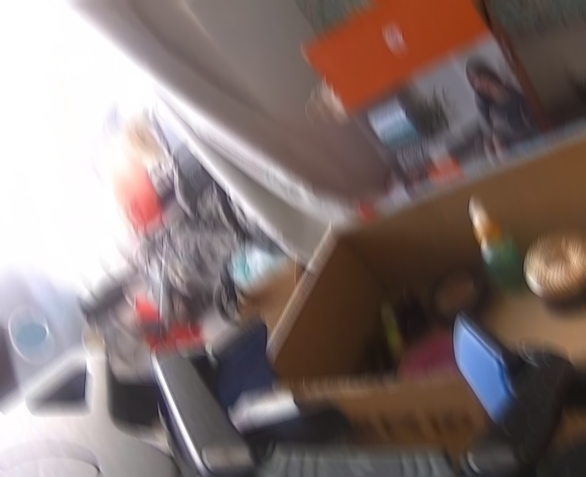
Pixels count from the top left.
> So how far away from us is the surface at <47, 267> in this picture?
About 223 cm from the camera.
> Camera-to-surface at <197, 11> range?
Looks like 141 cm.
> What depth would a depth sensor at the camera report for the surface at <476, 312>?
Looks like 42 cm.
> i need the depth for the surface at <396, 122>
120 cm or so.
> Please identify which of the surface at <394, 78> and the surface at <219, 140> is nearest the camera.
The surface at <394, 78> is closer.
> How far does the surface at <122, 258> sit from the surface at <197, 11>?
I get 151 cm.
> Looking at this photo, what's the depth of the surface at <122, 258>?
Looks like 245 cm.
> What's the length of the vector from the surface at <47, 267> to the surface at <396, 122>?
200 cm or so.
